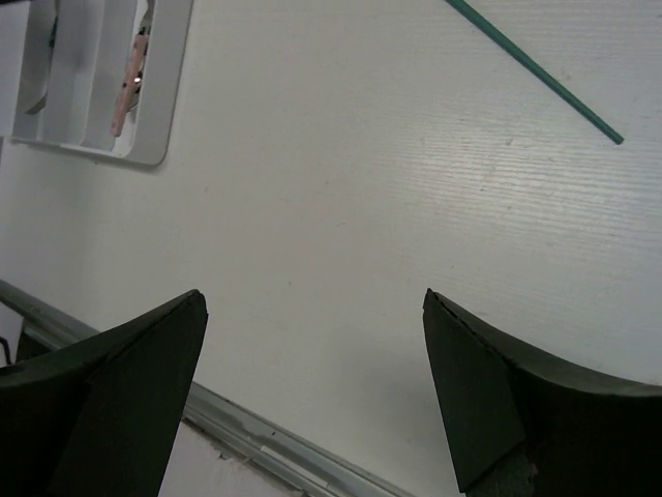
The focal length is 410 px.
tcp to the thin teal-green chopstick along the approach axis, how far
That'd be 16.9 centimetres.
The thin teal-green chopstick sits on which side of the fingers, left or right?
Right, as far as I can tell.
